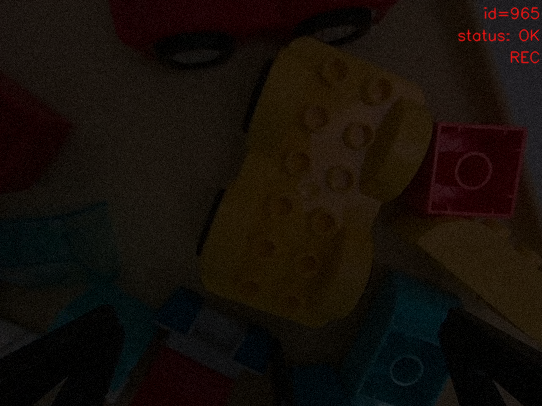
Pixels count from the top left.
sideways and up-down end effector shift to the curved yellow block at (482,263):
6.8 centimetres right, 0.7 centimetres up
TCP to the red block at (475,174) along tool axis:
4.2 centimetres
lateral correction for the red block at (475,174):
Right
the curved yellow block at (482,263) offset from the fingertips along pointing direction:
2.1 centimetres
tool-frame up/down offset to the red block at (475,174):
3.1 centimetres up
